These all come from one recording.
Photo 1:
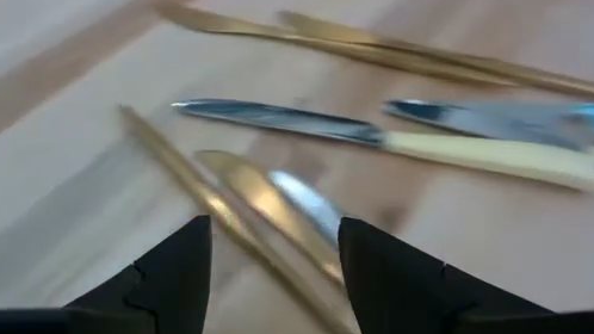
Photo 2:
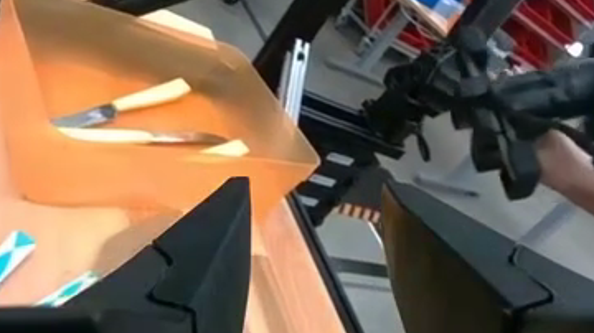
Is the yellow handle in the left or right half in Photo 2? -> left
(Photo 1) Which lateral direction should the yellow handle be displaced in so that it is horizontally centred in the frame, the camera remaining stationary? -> left
